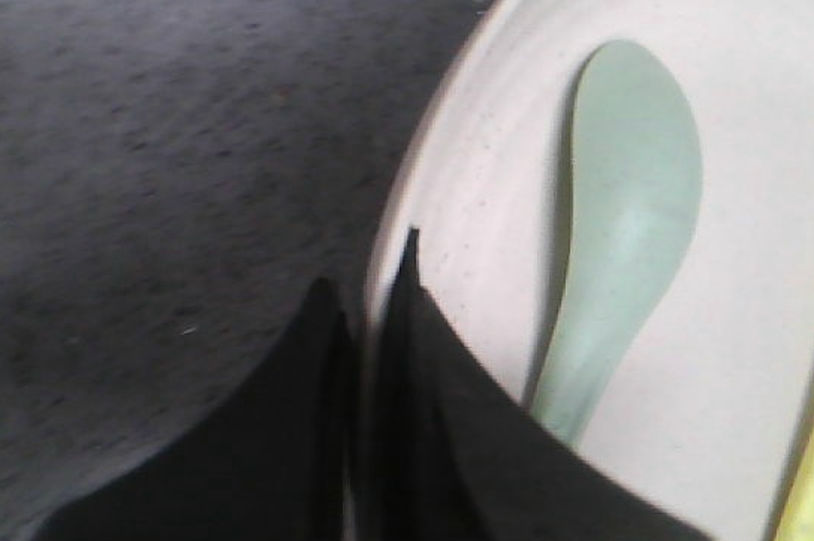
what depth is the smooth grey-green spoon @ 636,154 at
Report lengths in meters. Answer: About 0.179m from the camera.
